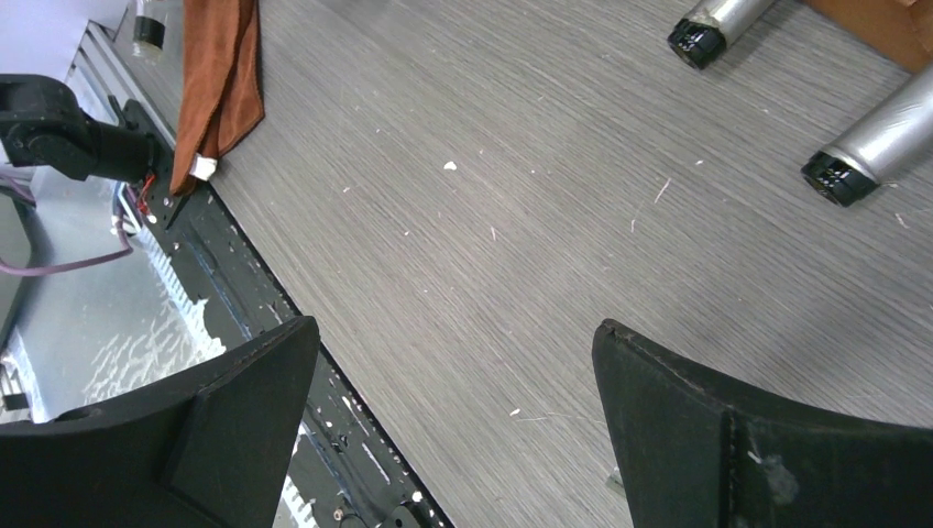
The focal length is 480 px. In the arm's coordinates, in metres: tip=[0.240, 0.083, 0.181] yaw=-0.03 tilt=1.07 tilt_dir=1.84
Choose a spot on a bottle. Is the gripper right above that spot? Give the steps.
Bottle: at (866, 154)
Spot straight below the gripper: (586, 326)
Gap right in the image ~ 0.135 m
Gap up in the image ~ 0.073 m
Image right, in the arm's axes = (cos(yaw), sin(yaw)) = (cos(-0.03), sin(-0.03)) = (1.000, -0.030)
Image up, in the arm's axes = (-sin(yaw), cos(yaw)) = (0.030, 1.000)
Move = gap right * image right + gap up * image up = 0.135 * (1.000, -0.030) + 0.073 * (0.030, 1.000) = (0.137, 0.069) m
Goal = tip + move = (0.240, 0.083) + (0.137, 0.069) = (0.377, 0.152) m
Length of the move = sqrt(0.137**2 + 0.069**2) = 0.153 m
Lined up (within 0.02 m)? 0.153 >= 0.02, so no
